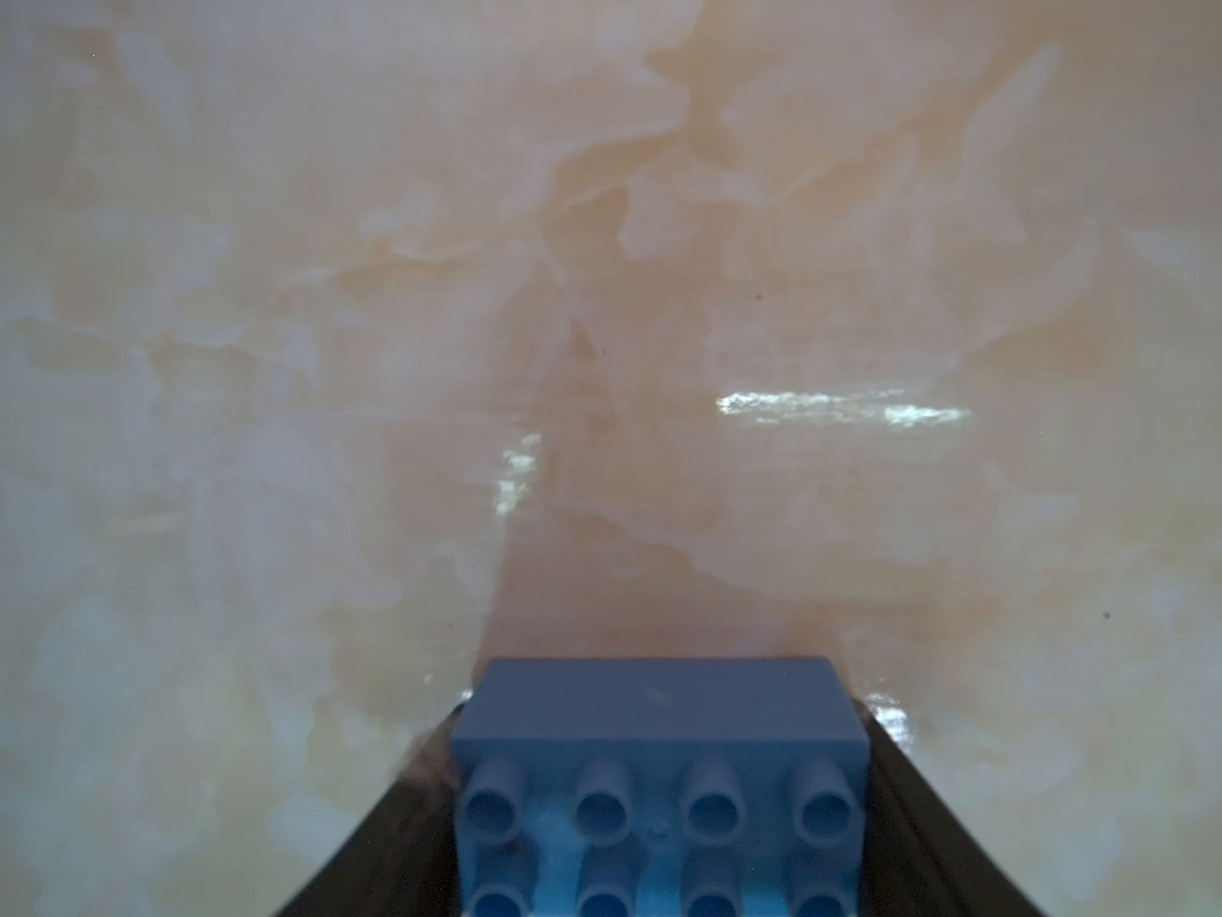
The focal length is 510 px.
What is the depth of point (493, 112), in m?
0.081
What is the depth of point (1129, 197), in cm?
8.2
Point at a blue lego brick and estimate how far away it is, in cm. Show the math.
Position in the image: (661, 785)
Endpoints: (461, 787), (865, 787)
Size in the image = 865 - 461 = 404 px
True size ≈ 5.7 cm
Distance = focal length × true size / size in the image = 510 × 5.7 / 404 = 7.2 cm
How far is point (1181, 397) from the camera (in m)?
0.087
